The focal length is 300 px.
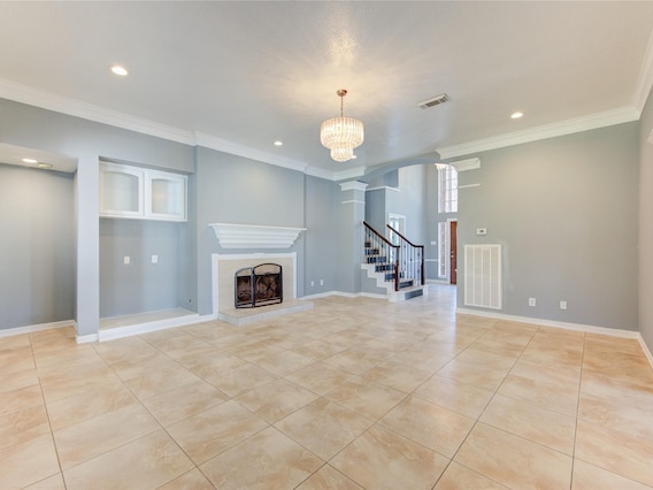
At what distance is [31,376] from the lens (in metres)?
2.91

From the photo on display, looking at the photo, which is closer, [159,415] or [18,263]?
[159,415]

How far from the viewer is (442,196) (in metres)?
11.1

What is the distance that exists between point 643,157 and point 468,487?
15.2ft

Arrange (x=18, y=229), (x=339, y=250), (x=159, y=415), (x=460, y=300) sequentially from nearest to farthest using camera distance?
1. (x=159, y=415)
2. (x=18, y=229)
3. (x=460, y=300)
4. (x=339, y=250)

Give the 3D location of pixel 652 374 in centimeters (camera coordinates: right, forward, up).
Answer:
(327, 303, -130)

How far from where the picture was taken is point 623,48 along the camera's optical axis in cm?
285

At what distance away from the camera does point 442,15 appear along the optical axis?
7.91ft

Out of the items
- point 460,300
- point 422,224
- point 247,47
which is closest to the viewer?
point 247,47

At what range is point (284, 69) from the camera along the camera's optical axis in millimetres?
3131

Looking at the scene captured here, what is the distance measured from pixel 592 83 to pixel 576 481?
4018 mm

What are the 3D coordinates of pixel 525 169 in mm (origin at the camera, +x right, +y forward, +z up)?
(3290, 4946, 1245)

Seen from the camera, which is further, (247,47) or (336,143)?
(336,143)

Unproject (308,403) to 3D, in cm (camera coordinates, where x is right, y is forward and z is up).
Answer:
(-15, 243, -130)

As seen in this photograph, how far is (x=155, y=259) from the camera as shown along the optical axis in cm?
524

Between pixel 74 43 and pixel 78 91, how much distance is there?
3.45 feet

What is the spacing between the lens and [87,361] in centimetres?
329

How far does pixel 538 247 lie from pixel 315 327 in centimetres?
380

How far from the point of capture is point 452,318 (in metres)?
5.33

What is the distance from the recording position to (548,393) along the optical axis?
103 inches

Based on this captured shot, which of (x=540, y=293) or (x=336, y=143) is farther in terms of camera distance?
(x=540, y=293)

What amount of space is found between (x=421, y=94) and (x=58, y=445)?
4664 mm

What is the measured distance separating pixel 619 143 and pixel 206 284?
6.63 m
